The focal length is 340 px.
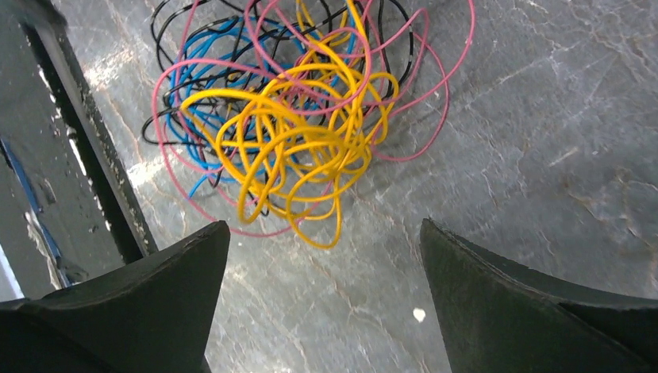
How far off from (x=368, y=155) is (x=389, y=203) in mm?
31

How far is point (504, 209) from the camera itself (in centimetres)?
16.0

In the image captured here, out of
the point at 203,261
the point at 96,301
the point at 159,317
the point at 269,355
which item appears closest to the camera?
the point at 96,301

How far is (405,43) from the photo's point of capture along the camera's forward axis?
6.37 inches

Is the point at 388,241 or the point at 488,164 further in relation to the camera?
the point at 388,241

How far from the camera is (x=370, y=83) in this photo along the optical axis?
0.521 feet

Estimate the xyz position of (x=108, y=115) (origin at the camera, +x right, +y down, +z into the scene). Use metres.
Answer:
(-0.146, -0.047, 0.224)

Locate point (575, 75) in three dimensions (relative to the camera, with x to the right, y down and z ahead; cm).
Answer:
(10.4, -4.7, 14.4)

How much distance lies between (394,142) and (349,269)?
0.240 feet

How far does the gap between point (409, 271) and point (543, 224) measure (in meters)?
0.07

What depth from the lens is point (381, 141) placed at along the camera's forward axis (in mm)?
172

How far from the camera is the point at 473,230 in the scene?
166mm

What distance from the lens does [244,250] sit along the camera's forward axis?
8.19 inches

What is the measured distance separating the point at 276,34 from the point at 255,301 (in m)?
0.15

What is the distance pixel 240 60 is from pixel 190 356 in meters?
0.14

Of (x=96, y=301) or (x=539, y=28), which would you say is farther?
(x=539, y=28)

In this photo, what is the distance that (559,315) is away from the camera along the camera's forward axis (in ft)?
0.20

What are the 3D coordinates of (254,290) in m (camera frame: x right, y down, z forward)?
(-0.046, 0.064, 0.211)

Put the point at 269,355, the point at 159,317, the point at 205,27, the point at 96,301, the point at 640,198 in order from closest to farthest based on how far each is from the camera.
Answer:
the point at 96,301, the point at 159,317, the point at 640,198, the point at 205,27, the point at 269,355

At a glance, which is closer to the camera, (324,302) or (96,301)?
(96,301)

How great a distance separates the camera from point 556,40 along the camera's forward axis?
0.472 feet

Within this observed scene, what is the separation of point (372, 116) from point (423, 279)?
88mm

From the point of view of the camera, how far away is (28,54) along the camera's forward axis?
9.24 inches
